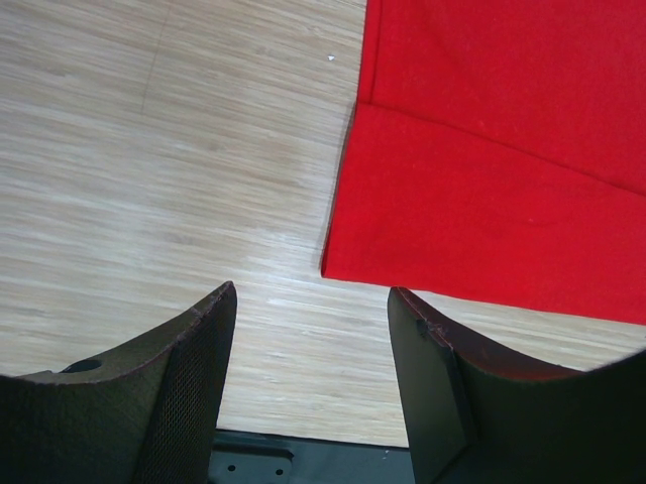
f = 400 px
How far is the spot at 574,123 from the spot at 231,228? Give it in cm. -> ~27.4 centimetres
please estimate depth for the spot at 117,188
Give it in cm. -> ~26.6 centimetres
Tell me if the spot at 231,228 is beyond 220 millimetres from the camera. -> Yes
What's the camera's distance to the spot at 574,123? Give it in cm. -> ~30.3 centimetres
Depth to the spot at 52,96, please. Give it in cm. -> ~24.6 centimetres
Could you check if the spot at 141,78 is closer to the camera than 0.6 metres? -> Yes
